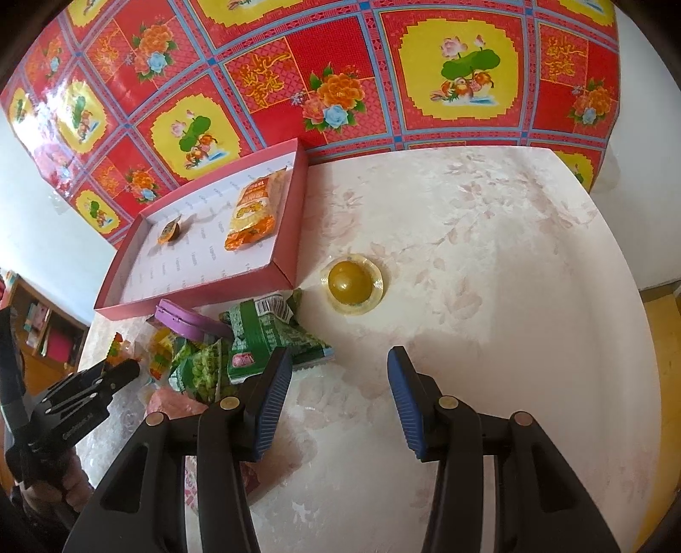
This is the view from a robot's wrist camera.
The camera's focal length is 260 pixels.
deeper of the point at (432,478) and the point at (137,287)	The point at (137,287)
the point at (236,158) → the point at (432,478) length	33.9 cm
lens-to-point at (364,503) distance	9.8 cm
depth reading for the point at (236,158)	26.2 cm
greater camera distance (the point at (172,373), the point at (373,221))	The point at (373,221)
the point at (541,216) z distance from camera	14.7 cm
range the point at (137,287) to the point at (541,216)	41.7 cm
